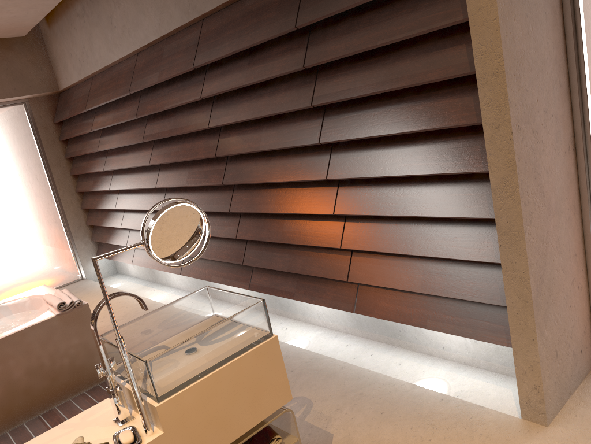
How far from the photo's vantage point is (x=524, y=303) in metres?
1.84

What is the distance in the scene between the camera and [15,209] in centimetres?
526

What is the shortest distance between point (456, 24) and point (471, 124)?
1.31 feet

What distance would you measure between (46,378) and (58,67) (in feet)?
11.1

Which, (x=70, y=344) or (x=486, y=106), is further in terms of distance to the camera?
(x=70, y=344)

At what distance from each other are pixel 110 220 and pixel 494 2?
14.5 feet

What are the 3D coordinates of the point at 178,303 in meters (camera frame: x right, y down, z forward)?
(-0.40, 0.28, 1.75)

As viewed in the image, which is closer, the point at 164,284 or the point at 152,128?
the point at 152,128

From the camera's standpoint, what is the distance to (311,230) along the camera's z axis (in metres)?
2.93

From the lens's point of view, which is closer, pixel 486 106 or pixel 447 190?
pixel 486 106

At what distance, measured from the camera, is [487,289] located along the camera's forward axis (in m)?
2.17

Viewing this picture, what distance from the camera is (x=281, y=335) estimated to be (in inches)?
133

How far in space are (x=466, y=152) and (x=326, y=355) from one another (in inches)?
58.6

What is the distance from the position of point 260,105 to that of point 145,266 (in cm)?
249

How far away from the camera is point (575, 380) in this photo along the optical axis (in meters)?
2.10

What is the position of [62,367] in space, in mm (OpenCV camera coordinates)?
(-1349, 842, 2958)

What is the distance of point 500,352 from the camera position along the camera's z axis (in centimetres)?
241

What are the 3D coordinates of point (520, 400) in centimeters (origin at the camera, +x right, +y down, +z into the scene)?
(87, 69, 198)

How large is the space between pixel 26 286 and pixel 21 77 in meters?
2.11

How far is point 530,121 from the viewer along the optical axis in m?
1.77

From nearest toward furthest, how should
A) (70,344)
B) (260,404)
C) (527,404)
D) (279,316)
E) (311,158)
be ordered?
1. (260,404)
2. (527,404)
3. (311,158)
4. (70,344)
5. (279,316)

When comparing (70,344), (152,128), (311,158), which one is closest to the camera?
(311,158)

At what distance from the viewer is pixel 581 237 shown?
6.88 feet
